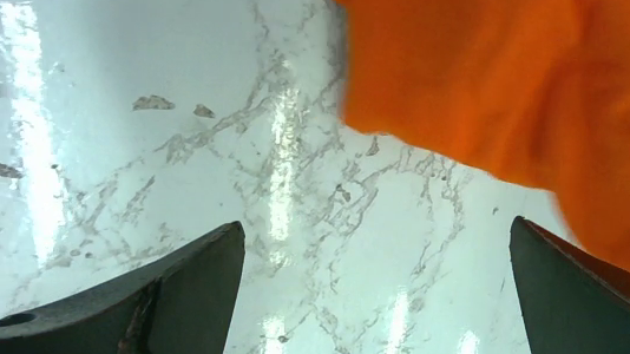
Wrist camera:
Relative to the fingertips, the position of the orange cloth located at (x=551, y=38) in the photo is higher.
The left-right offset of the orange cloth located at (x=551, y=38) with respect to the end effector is 10.1 cm to the right.
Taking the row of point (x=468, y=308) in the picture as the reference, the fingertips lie above it.
